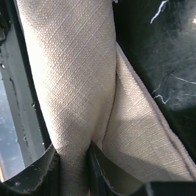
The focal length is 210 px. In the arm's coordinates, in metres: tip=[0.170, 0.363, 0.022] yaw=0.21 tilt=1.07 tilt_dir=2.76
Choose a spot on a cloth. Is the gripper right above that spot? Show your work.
Cloth: pixel (65, 68)
Where the gripper would land: (94, 139)
Offset right in the image ≈ 0.021 m, after correcting for the viewing angle (in raw pixels, the point is left of the landing spot)
Offset up in the image ≈ 0.058 m
Image right, in the arm's axes = (cos(yaw), sin(yaw)) = (cos(0.21), sin(0.21)) = (0.978, 0.208)
Image up, in the arm's axes = (-sin(yaw), cos(yaw)) = (-0.208, 0.978)
Move = offset right * image right + offset up * image up = 0.021 * (0.978, 0.208) + 0.058 * (-0.208, 0.978) = (0.008, 0.061) m
New position = tip + move = (0.170, 0.363) + (0.008, 0.061) = (0.178, 0.424) m
Distance to move = sqrt(0.008^2 + 0.061^2) = 0.062 m
Lined up (within 0.02 m)? 0.062 >= 0.02, so no
